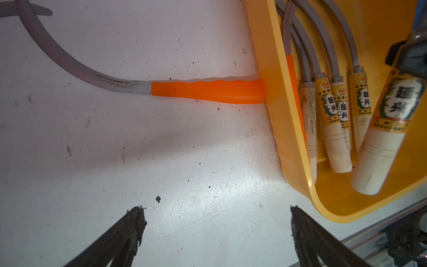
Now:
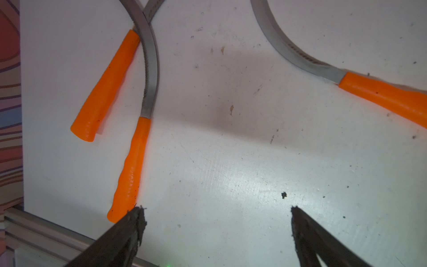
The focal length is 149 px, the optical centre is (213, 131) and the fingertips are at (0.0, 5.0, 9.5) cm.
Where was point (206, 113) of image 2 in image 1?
[41, 166]
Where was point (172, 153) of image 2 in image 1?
[15, 232]
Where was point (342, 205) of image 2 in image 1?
[203, 178]
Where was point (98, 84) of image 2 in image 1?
out of view
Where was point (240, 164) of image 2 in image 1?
[104, 196]
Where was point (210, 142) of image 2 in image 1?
[61, 193]
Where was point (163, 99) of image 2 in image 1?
out of view
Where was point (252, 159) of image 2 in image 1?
[113, 185]
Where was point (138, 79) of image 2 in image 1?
out of view
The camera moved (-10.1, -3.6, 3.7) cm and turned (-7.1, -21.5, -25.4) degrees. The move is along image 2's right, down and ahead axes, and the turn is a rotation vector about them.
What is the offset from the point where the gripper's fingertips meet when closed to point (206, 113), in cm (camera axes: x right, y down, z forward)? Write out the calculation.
Match in image 1: (41, 166)
Lens distortion: small
Corrected for the turn = (41, 166) rotated by (7.1, 21.5, 25.4) degrees = (138, 94)
Shift in x = 138 - 206 = -68 px
Pixels from centre = 138 - 213 = -75 px
Depth = (focal length * move right - pixels from centre * move ahead) / shift = (149 * (-10.1) - (-75) * 3.7) / (-68) = (-1504.9 - (-277.5)) / (-68) = -1227.4 / (-68) = 18.1 cm
Right of the camera: about -0.8 cm
Down from the camera: about -2.0 cm
From the fingertips = (right, down, depth) - fingertips = (-0.8, -2.0, 18.1) - (0.0, 5.0, 9.5) = (-0.8, -7.0, 8.6) cm
If I closed now, would that point be between the fingertips? no
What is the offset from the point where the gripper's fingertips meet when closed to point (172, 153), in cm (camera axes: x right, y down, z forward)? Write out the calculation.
Match in image 1: (15, 232)
Lens distortion: small
Corrected for the turn = (15, 232) rotated by (7.1, 21.5, 25.4) degrees = (113, 130)
Shift in x = 113 - 172 = -59 px
Pixels from centre = 113 - 213 = -100 px
Depth = (focal length * move right - pixels from centre * move ahead) / shift = (149 * (-10.1) - (-100) * 3.7) / (-59) = (-1504.9 - (-370)) / (-59) = -1134.9 / (-59) = 19.2 cm
Right of the camera: about -5.2 cm
Down from the camera: about 2.7 cm
From the fingertips = (right, down, depth) - fingertips = (-5.2, 2.7, 19.2) - (0.0, 5.0, 9.5) = (-5.2, -2.3, 9.7) cm
If I closed now, would that point be between the fingertips? no
